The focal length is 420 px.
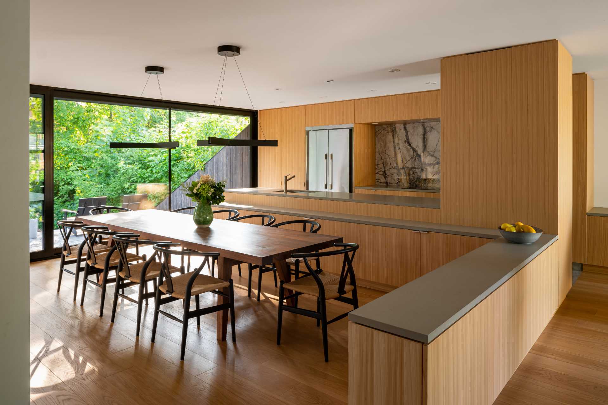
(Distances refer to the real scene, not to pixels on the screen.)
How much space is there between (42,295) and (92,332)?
4.50 ft

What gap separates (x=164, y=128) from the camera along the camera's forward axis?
7.18 metres

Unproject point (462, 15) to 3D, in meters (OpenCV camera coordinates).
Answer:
(1.17, -1.37, 3.05)

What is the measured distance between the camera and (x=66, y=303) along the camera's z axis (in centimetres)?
409

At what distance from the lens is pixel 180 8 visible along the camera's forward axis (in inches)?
115

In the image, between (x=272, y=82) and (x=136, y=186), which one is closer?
(x=272, y=82)

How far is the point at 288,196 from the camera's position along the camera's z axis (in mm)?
5664

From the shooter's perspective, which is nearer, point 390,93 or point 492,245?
point 492,245

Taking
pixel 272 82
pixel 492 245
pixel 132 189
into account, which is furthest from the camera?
pixel 132 189

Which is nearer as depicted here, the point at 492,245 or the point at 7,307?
the point at 7,307

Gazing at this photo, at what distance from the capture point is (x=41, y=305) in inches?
158

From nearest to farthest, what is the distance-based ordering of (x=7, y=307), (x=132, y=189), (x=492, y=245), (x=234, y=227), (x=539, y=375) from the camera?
(x=7, y=307)
(x=539, y=375)
(x=492, y=245)
(x=234, y=227)
(x=132, y=189)

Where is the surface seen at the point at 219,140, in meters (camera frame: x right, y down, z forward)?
(-0.91, -0.67, 4.50)

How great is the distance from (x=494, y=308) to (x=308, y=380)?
4.05ft

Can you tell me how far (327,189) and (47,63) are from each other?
4.62 metres

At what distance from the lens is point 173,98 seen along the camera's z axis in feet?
22.8

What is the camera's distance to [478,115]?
4.04 meters

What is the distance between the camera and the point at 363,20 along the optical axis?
318 cm

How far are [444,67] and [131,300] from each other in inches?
146

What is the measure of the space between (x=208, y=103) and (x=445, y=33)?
198 inches

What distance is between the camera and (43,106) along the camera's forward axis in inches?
231

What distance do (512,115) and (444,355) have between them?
2935mm

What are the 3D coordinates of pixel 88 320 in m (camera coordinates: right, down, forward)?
(-1.90, 1.04, 3.66)
